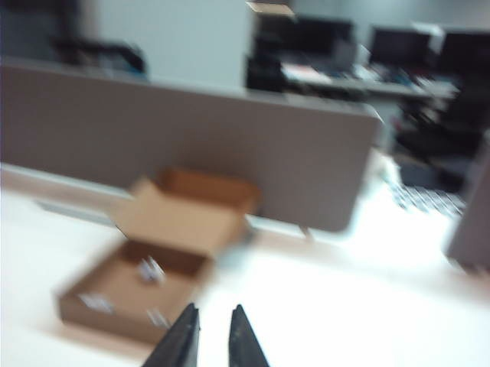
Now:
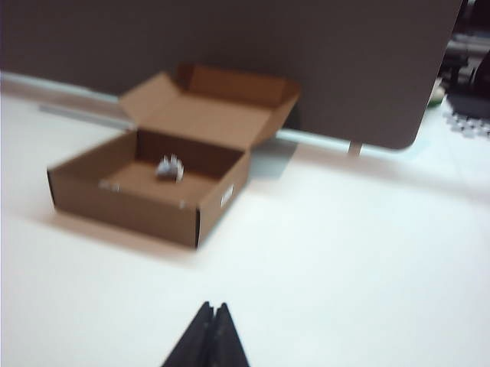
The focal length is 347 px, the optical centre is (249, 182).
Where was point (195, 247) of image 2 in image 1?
hidden
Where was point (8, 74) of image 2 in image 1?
[9, 165]
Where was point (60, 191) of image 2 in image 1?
[69, 312]
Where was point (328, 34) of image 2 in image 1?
[280, 152]
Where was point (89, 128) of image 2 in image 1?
[86, 228]
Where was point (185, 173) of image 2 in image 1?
[167, 275]
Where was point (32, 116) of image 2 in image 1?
[35, 217]
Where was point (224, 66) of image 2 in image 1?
[200, 170]
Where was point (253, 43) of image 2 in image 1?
[222, 155]
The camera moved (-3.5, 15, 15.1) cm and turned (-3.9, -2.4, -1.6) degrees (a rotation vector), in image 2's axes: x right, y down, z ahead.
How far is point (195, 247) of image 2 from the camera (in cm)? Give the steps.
Same point in image 1: hidden, so can't triangulate
Depth ≈ 40.9 cm
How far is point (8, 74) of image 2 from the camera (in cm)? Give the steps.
Same point in image 1: (9, 165)
Lens distortion: small
Corrected for the turn = (9, 165) rotated by (3.9, 2.4, 1.6) degrees = (29, 136)
Parallax in y = 136 − 74 = 62 px
Pixels from centre = 136 − 182 = -46 px
Depth = (focal length × move down − pixels from centre × move ahead) / parallax = (347 × 15 − (-46) × 15.1) / 62 = (5205 − (-694.6)) / 62 = 5899.6 / 62 = 95.2 cm
